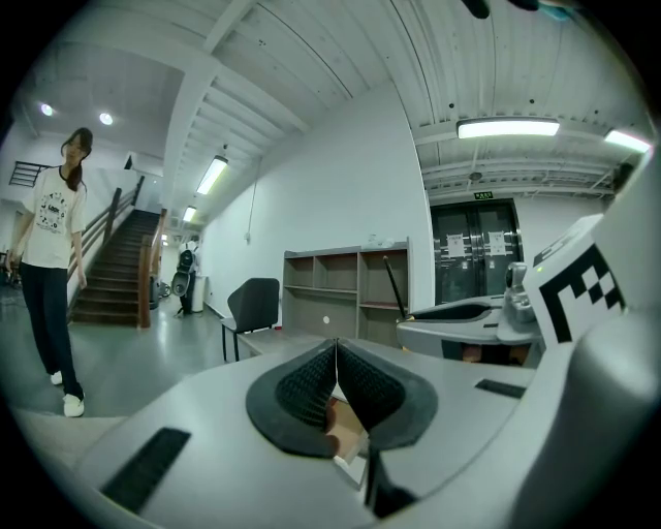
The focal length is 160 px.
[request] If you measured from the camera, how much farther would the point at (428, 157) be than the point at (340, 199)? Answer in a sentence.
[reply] The point at (428, 157) is farther by 2.6 feet.
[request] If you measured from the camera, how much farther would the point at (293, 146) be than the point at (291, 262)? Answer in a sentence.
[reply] The point at (293, 146) is farther by 1.0 feet.
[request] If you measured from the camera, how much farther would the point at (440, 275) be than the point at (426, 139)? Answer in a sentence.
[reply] The point at (440, 275) is farther by 4.7 feet.
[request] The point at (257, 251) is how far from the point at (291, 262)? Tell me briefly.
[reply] Just about 2.4 feet.
